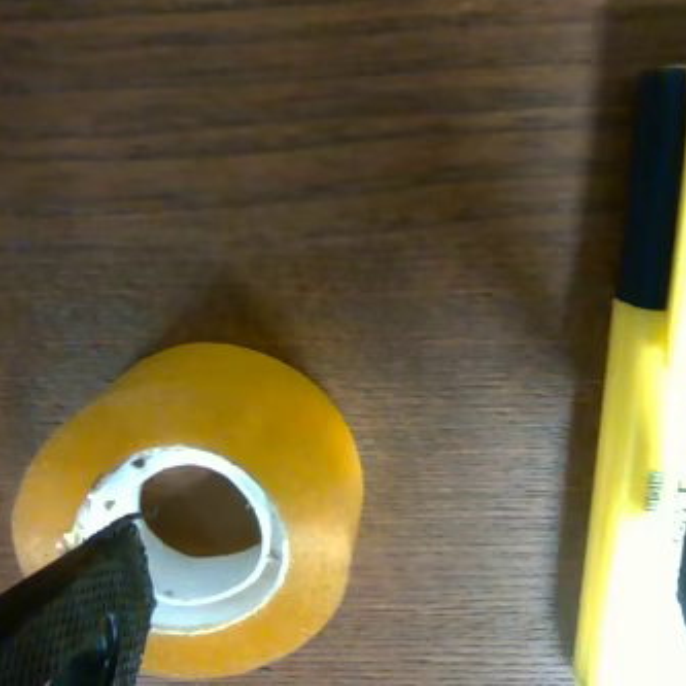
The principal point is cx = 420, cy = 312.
Estimate the position of the tape roll with respect to the gripper's fingertips: three numbers x, y, z in meters, camera axes x right, y down, z forward.
(-0.031, -0.020, 0.007)
